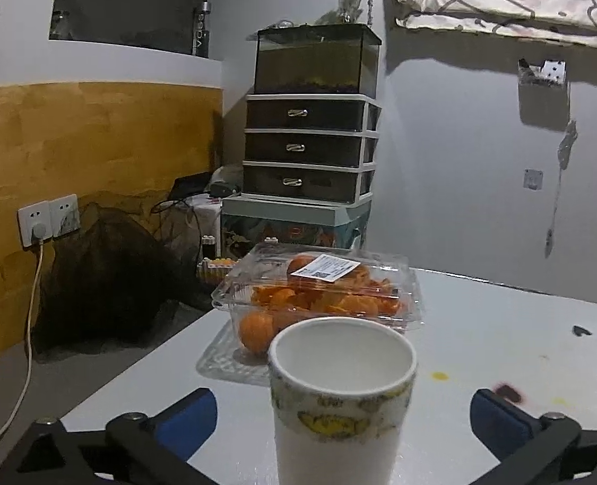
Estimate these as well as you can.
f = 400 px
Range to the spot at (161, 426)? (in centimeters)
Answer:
~9.6 centimeters
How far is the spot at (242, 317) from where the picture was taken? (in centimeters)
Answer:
~33.9 centimeters
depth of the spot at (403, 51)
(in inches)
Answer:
~41.2 inches
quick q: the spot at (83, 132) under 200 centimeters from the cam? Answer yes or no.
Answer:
yes
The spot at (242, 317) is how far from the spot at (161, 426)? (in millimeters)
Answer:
~244 millimeters
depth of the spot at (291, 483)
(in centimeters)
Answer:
~16.8 centimeters
